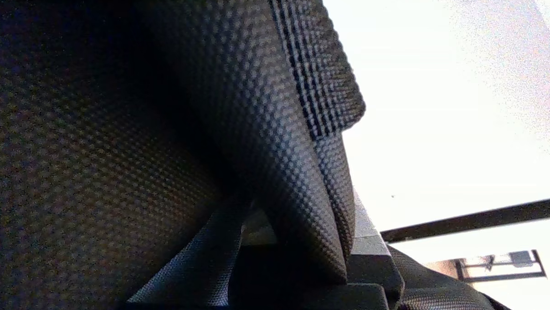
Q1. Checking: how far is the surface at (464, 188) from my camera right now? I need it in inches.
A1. 22.9 inches

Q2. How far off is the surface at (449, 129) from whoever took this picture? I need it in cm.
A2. 59.8 centimetres

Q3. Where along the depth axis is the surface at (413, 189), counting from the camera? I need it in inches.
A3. 25.5 inches

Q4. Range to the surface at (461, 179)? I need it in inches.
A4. 23.1 inches

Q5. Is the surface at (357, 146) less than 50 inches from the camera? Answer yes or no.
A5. Yes

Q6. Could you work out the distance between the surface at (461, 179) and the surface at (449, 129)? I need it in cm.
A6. 10.2 centimetres

